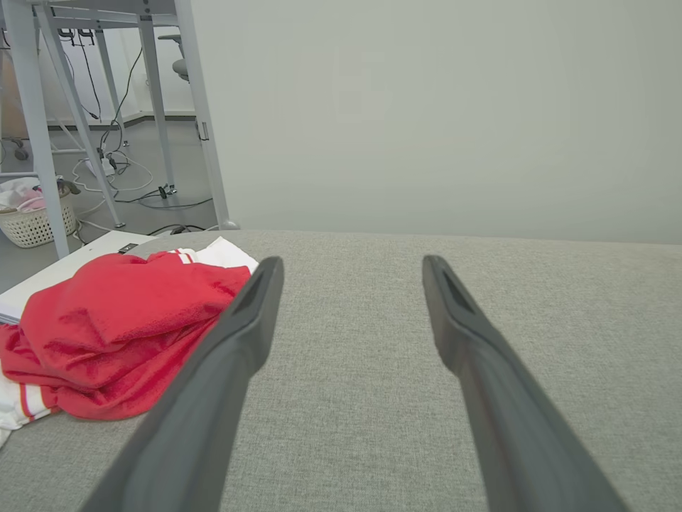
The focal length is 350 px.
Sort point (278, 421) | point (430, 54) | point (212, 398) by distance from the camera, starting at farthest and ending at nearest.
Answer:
point (430, 54) → point (278, 421) → point (212, 398)

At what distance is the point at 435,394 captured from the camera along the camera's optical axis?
0.253m

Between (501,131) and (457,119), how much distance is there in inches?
3.15

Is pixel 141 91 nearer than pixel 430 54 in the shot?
No

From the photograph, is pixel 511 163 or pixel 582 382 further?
pixel 511 163

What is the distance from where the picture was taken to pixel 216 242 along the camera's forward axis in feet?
1.436

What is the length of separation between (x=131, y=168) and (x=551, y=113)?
202.2 centimetres

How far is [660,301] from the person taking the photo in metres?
0.335

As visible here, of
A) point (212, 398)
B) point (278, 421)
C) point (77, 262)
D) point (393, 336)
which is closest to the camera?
point (212, 398)

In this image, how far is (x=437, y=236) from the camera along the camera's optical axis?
18.51 inches

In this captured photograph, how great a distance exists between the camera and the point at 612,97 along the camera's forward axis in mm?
539

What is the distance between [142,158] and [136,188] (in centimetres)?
51.0

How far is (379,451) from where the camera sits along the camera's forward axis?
0.726ft

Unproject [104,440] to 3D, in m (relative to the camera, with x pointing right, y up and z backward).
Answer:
(-0.160, -0.125, -0.230)

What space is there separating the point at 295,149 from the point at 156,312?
48.0 cm

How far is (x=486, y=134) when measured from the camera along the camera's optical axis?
59.7 centimetres

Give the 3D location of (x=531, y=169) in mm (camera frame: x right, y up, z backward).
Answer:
(343, 157, -620)

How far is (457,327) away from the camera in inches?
3.10

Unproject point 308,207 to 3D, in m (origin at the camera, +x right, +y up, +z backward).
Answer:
(-0.069, 0.103, -0.726)

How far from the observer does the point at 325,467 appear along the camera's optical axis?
0.703 ft

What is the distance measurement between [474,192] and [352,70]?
31.6cm

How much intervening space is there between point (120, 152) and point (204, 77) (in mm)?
1907

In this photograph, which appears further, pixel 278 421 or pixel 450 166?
pixel 450 166
